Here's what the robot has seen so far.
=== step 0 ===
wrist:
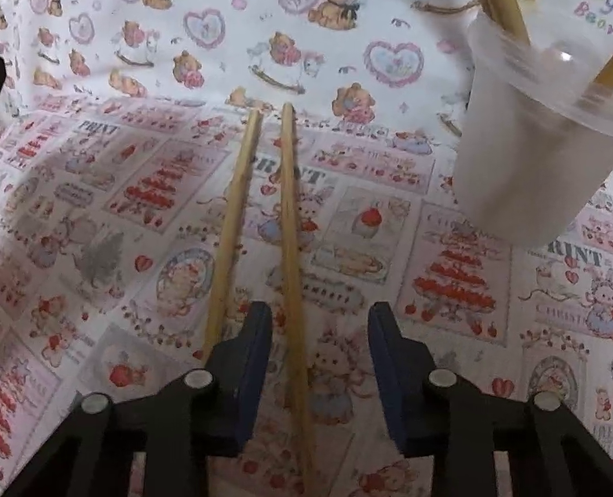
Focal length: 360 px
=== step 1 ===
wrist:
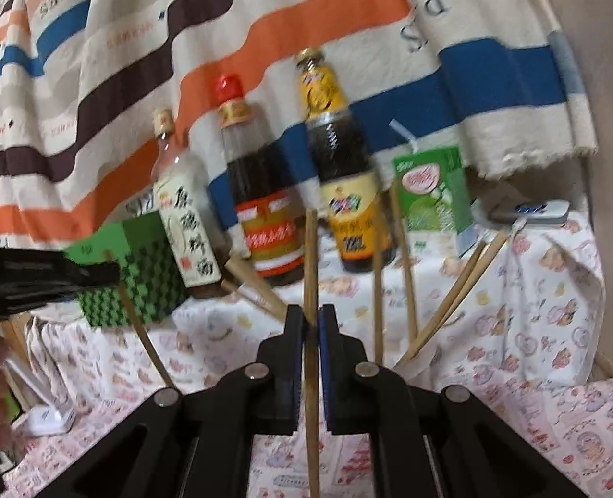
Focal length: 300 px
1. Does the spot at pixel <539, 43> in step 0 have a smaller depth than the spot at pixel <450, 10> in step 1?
Yes
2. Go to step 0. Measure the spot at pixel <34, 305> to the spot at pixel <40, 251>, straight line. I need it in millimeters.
39 millimetres
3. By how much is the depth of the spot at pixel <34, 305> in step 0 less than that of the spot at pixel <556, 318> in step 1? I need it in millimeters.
104 millimetres
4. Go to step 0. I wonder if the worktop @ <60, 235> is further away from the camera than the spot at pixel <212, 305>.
Yes
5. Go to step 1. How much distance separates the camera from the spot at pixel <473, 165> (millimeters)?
270 millimetres
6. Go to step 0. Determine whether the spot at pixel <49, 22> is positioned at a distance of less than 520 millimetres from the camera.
Yes
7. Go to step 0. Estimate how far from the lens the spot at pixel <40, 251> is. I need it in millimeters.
170 millimetres
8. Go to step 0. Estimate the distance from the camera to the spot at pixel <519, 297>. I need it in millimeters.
145 millimetres
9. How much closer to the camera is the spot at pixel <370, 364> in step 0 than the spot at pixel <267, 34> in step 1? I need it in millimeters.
134 millimetres
